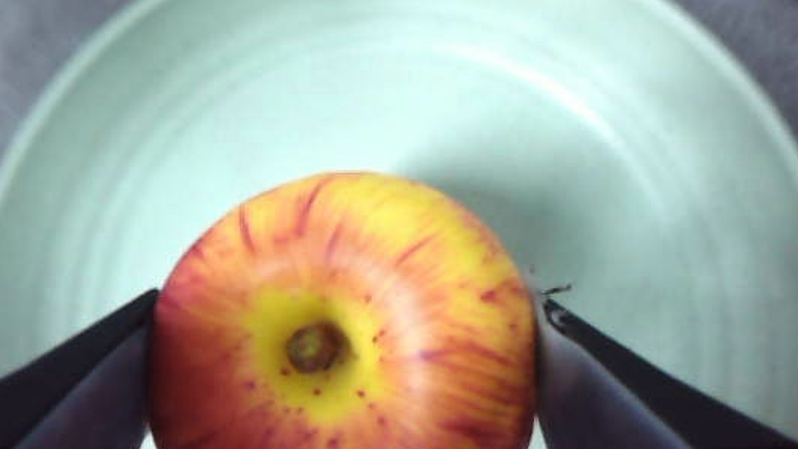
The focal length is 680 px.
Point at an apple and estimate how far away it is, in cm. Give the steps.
Location: (343, 329)
Edges: (150, 357), (534, 357)
Size in pixels = 534 − 150 = 384 px
Physical size ≈ 6.4 cm
Distance from the camera = focal length × physical size ÷ size in pixels = 680 × 6.4 ÷ 384 = 11.3 cm
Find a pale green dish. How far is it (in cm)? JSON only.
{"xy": [468, 56], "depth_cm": 17.7}
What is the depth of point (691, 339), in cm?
15.6
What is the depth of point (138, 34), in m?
0.178
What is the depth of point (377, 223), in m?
0.112
